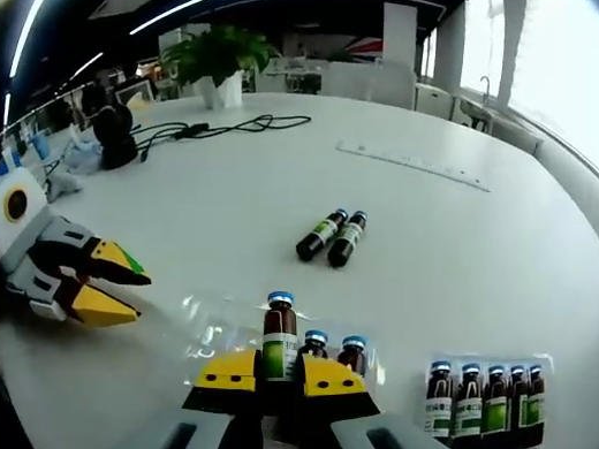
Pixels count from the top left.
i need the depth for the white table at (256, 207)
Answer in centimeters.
27.5 centimeters
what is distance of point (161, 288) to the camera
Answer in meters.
0.182 meters
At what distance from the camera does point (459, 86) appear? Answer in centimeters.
284.0 centimeters
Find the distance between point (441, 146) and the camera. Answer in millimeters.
478 millimeters
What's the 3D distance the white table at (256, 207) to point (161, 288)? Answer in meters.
0.138 meters
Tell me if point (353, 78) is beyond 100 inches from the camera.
no
